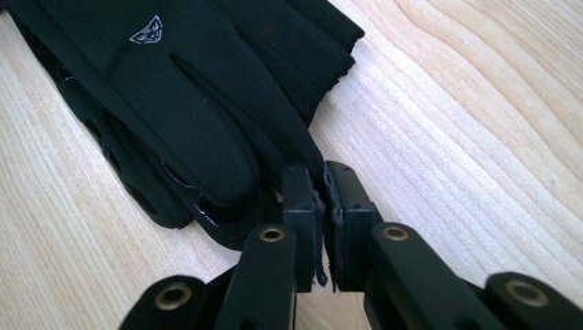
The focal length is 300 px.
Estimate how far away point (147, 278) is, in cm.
12.2
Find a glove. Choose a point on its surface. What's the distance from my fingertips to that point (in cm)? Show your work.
Where the fingertips would meet: at (314, 182), depth: about 11.2 cm
Glove: at (187, 127), depth: about 9.6 cm
Ahead = object depth - fingertip depth = 9.6 - 11.2 = -1.6 cm
Right of the fingertips: about -4.2 cm
Down from the fingertips: about -1.9 cm
Distance = sqrt(ahead^2 + right^2 + down^2) = sqrt((-1.6)^2 + (-4.2)^2 + (-1.9)^2) = 4.9 cm
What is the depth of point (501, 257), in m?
0.121
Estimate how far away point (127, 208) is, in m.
0.129
